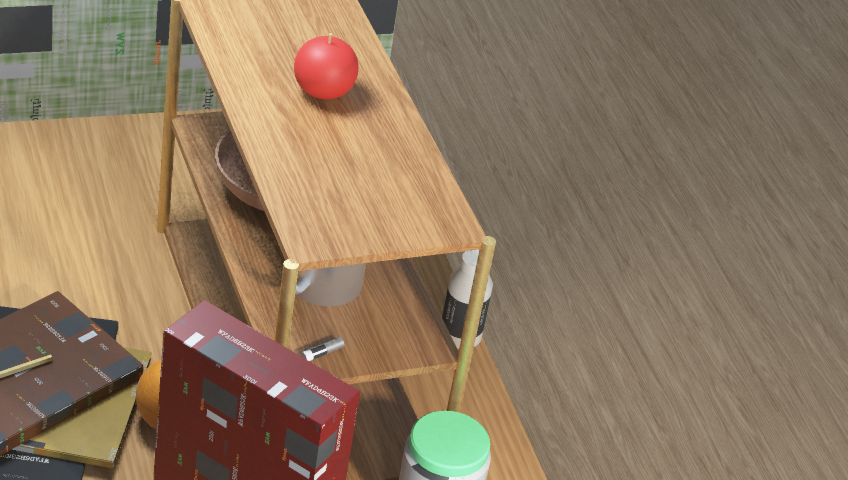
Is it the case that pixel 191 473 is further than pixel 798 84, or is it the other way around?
pixel 798 84

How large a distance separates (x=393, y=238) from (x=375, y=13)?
26.70 inches

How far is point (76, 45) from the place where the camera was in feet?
7.350

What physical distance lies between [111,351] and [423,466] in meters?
0.374

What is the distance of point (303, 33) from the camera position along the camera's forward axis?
1.952 meters

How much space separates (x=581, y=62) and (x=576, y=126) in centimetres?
22.0

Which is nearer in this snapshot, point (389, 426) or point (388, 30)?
point (389, 426)

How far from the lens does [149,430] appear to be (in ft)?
6.321

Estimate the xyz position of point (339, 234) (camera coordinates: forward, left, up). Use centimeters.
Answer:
(171.2, 7.6, 0.5)

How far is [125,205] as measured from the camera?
2.194 meters

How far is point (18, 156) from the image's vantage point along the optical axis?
7.334 ft

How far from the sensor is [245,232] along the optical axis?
193.4cm

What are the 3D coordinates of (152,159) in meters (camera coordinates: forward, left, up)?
(2.266, 0.325, 0.096)

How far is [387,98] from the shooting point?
74.17 inches

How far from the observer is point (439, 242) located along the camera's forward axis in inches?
67.82

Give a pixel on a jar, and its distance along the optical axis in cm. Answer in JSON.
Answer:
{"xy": [446, 448], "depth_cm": 179.4}

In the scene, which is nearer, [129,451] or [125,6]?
[129,451]

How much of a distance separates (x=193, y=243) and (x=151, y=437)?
299mm
